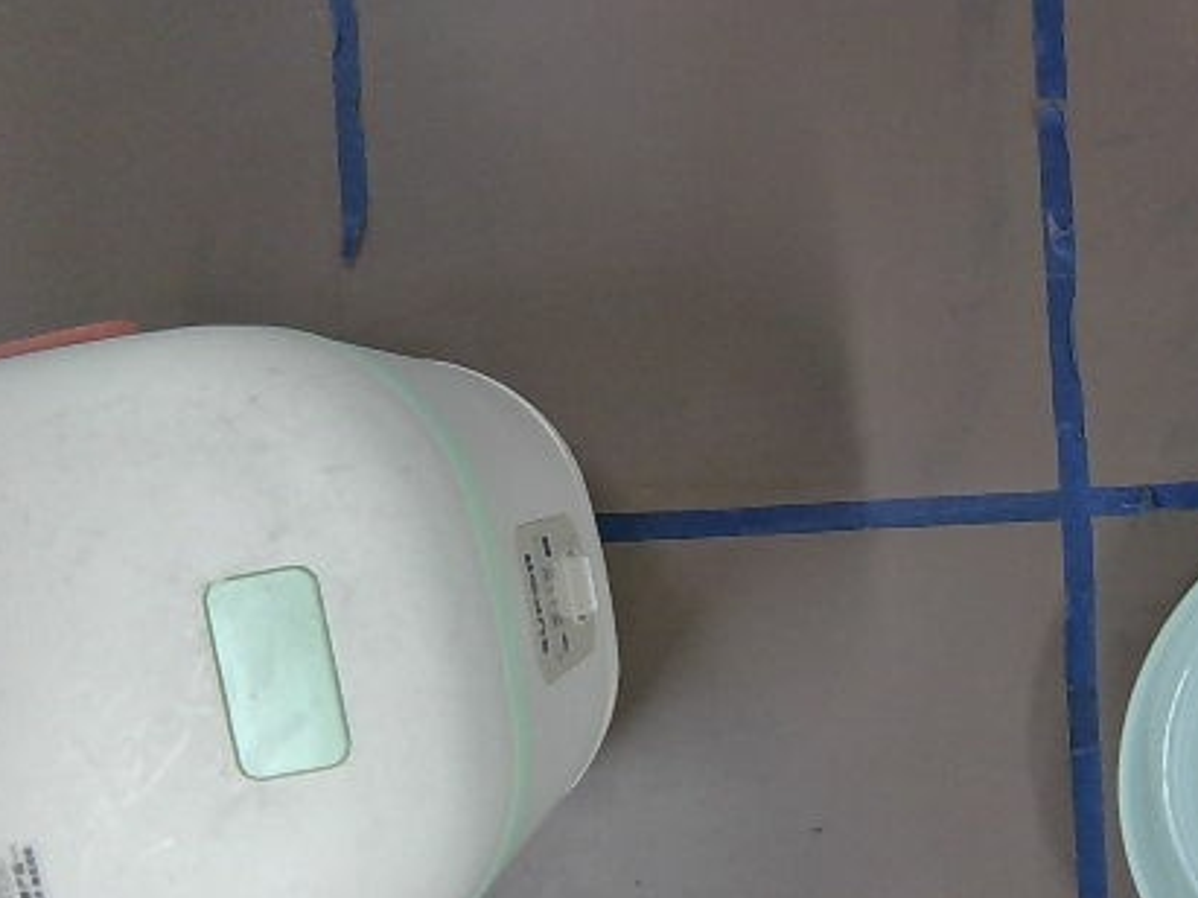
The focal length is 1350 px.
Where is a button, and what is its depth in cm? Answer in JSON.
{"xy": [266, 616], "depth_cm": 29.5}
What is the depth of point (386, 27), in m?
0.476
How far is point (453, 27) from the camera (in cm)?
47.3
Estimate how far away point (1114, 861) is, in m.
0.468
